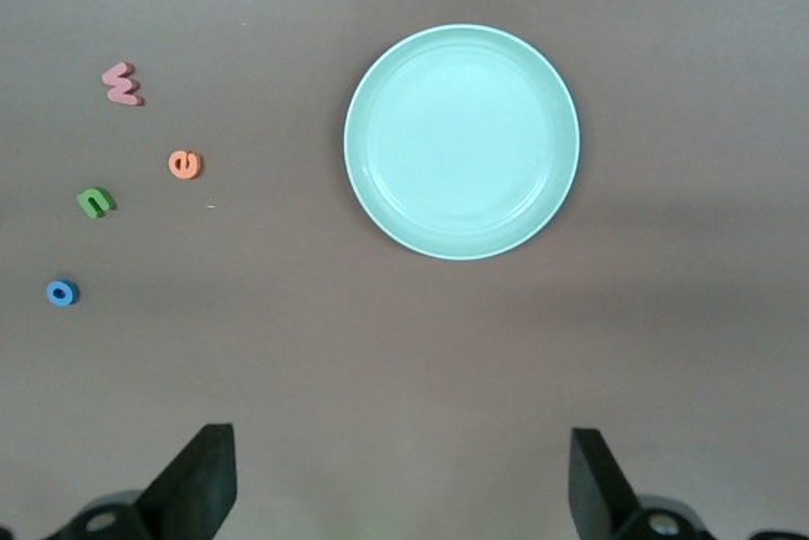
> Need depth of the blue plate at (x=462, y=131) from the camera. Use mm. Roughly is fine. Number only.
495
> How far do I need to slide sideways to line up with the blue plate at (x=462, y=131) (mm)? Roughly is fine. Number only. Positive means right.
29
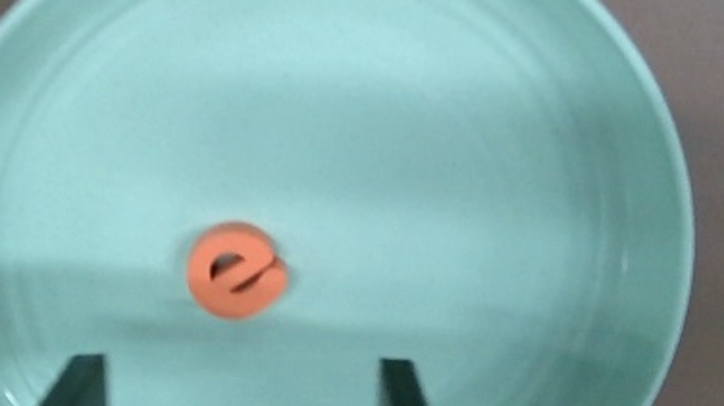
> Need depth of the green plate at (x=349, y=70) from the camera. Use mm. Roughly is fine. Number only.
194
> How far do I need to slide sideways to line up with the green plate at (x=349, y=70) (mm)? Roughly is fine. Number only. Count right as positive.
25
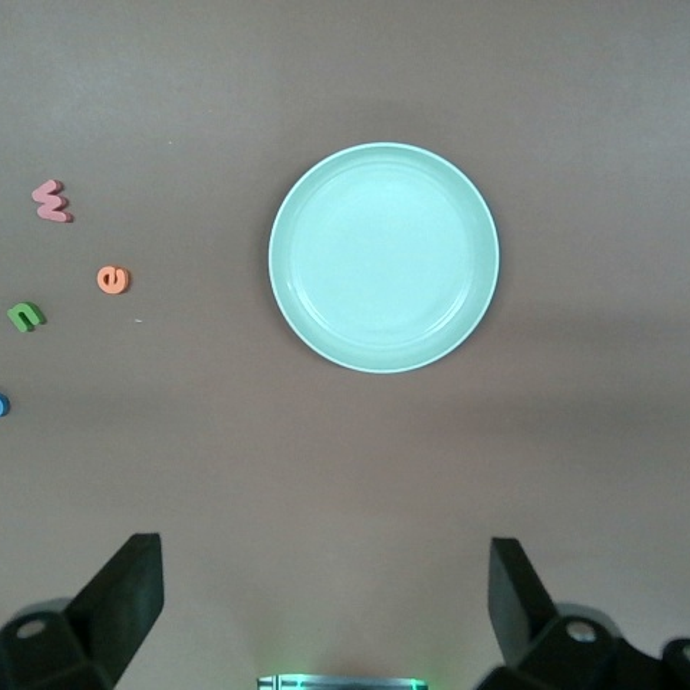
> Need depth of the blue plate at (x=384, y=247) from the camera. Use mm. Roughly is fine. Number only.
495
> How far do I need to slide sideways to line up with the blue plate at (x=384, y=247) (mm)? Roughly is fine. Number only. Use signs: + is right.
29
